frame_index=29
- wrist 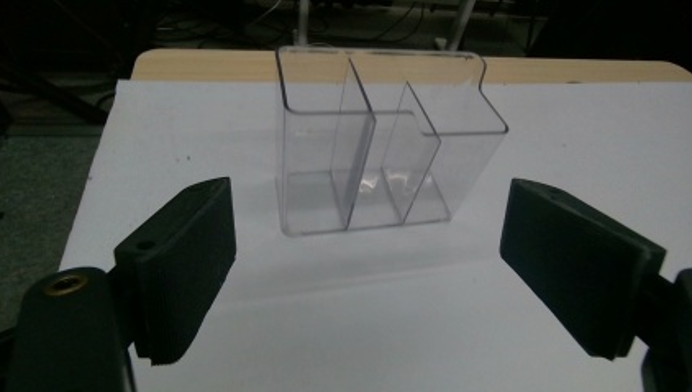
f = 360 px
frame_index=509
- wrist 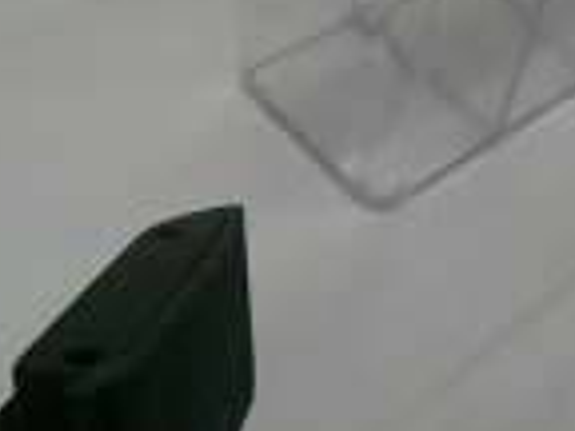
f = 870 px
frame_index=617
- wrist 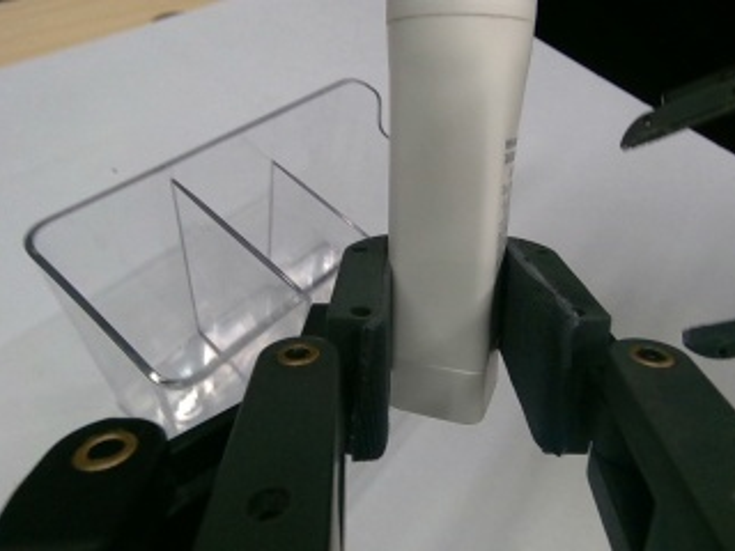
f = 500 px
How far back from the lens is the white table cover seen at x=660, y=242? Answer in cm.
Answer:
33.1 cm
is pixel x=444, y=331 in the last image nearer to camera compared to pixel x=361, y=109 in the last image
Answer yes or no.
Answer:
yes
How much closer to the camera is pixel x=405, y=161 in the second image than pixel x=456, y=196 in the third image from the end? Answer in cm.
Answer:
4.7 cm
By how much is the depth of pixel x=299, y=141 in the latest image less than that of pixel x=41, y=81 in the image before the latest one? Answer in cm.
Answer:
4.1 cm
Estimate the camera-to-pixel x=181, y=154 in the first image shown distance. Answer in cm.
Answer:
27.0 cm
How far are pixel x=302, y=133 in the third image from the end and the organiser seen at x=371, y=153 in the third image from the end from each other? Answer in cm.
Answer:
4.2 cm
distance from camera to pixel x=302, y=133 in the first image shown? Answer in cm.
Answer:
19.2 cm
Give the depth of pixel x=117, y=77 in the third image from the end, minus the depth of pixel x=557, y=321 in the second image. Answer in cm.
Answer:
107.7 cm
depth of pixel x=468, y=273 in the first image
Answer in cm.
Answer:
23.9 cm
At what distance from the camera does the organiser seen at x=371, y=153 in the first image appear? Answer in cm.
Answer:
20.7 cm
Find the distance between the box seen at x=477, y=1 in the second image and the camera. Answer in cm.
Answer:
17.2 cm
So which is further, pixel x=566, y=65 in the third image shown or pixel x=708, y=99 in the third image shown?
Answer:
pixel x=566, y=65 in the third image shown
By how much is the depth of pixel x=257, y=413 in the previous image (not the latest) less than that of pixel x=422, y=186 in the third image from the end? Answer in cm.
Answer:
5.0 cm
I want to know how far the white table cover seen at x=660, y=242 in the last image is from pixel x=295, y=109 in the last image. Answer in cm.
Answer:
27.7 cm
